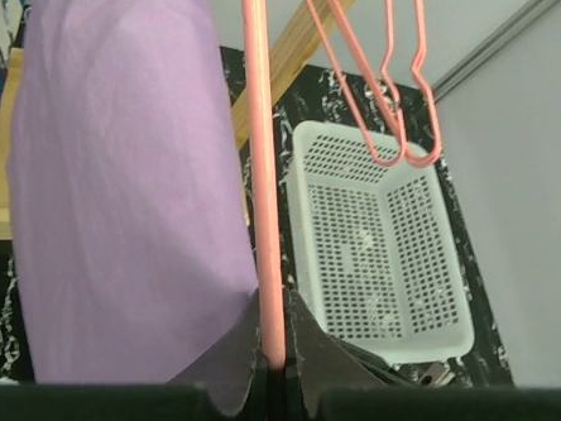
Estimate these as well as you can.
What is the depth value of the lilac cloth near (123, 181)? 17.8 cm
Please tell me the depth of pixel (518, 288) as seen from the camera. 88.2 cm
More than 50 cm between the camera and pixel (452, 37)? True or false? True
